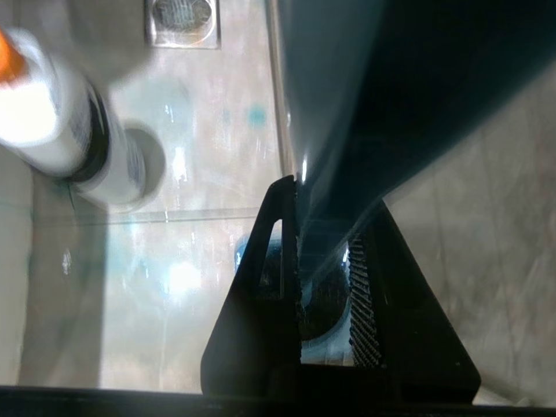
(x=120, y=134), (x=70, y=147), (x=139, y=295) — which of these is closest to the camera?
(x=70, y=147)

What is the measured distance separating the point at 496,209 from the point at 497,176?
0.05m

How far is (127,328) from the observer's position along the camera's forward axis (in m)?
0.44

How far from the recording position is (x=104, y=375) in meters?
0.43

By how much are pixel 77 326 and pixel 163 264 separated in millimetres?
120

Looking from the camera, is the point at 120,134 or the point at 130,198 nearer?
the point at 120,134

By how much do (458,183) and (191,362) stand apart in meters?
0.42

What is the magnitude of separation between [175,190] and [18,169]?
0.583ft

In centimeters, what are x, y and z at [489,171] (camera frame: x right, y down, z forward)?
(29.6, -5.3, 51.1)

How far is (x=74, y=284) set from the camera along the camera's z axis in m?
0.44

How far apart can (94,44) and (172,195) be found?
0.23 meters

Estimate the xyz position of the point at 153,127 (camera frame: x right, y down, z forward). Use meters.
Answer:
(-0.163, -0.106, 0.485)

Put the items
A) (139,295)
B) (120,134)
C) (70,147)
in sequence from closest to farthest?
(70,147) < (120,134) < (139,295)

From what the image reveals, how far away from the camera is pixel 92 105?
0.30 m

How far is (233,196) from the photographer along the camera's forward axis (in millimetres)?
487

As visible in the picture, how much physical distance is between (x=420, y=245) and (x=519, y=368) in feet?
0.67

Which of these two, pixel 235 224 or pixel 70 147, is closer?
pixel 70 147

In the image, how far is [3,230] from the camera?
15.92 inches

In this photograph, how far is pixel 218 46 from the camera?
0.52 metres

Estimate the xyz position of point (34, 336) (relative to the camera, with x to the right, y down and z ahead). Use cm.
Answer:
(-28.3, 14.9, 42.8)

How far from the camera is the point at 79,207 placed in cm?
45.7

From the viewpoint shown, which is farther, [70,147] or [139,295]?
[139,295]

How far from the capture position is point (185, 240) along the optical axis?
46.9 cm
